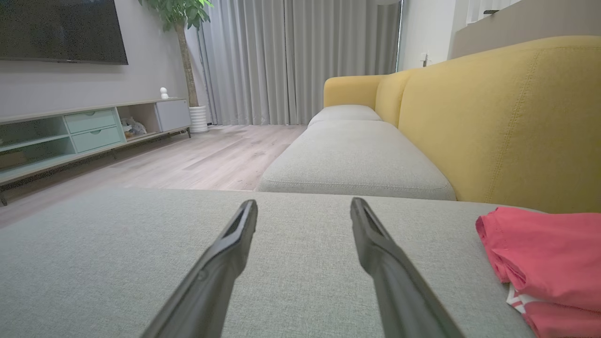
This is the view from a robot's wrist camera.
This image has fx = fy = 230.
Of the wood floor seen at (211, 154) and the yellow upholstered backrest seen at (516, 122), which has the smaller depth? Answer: The yellow upholstered backrest
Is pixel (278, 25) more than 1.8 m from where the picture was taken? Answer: Yes
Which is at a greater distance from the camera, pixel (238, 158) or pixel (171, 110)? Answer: Pixel (171, 110)
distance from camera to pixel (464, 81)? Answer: 0.66 m
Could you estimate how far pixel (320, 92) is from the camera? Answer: 3.42 m
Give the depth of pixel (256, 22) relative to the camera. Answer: 3.22 m
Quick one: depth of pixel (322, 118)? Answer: 1.78 m
